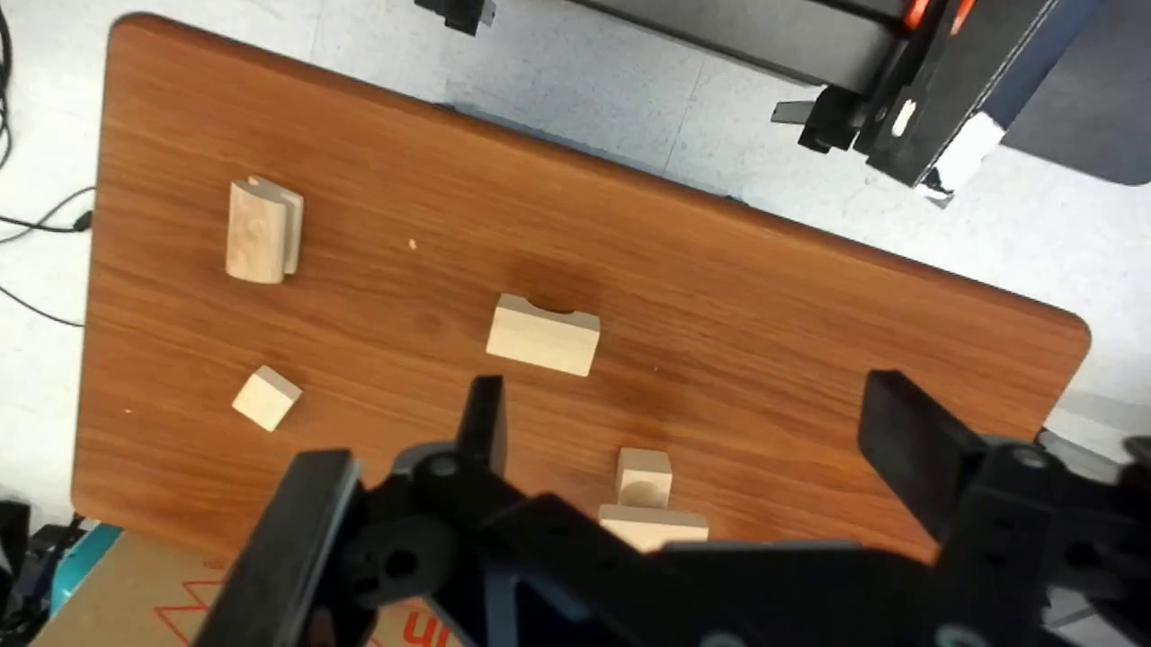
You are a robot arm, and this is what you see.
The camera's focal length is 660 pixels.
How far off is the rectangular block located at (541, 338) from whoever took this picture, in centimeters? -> Close to 38.4 cm.
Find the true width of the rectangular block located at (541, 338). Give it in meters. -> Just about 0.033 m.
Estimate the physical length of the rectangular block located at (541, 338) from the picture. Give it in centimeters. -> around 6.2 cm
